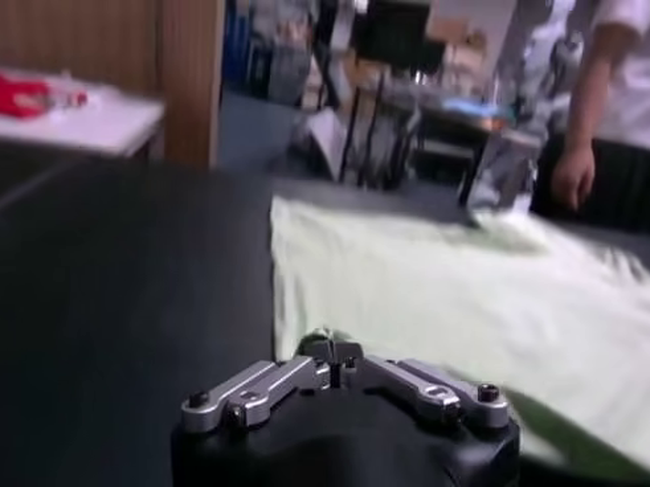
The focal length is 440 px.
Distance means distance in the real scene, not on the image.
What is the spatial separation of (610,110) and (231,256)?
1.019m

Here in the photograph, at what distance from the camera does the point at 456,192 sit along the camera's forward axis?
3829 mm

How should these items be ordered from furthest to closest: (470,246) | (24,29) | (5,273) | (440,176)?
(440,176)
(24,29)
(470,246)
(5,273)

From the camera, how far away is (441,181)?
4.053 meters

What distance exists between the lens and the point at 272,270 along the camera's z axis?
44.5 centimetres

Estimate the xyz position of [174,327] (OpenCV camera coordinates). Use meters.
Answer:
(-0.119, 0.066, 0.338)

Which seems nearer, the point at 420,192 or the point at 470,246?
the point at 470,246

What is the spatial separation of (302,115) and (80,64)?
4.577 meters

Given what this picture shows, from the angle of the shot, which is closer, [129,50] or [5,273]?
[5,273]

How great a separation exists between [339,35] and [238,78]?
496.2 cm

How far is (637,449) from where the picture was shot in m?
0.316

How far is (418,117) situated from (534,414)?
83.69 inches

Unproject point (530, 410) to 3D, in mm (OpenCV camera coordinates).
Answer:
(147, 120, 313)

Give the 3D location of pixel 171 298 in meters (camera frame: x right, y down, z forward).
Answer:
(-0.132, 0.047, 0.370)

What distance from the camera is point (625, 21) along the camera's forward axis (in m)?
0.960

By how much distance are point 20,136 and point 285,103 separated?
590.5 cm

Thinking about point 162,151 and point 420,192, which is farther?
point 420,192

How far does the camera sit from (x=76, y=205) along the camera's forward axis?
48.6cm

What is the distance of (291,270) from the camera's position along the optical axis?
44.8 centimetres

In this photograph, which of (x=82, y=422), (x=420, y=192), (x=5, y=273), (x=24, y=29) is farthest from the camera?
(x=420, y=192)

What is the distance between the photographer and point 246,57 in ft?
23.922

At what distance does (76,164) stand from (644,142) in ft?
3.845

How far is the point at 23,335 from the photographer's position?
297 millimetres
